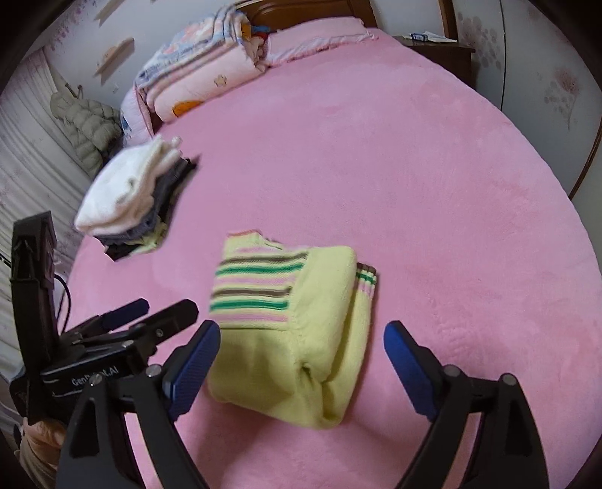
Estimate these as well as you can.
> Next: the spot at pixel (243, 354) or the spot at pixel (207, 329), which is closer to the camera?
The spot at pixel (207, 329).
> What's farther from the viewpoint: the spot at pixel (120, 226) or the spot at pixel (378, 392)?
The spot at pixel (120, 226).
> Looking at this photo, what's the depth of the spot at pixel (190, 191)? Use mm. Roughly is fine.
Approx. 492 millimeters.
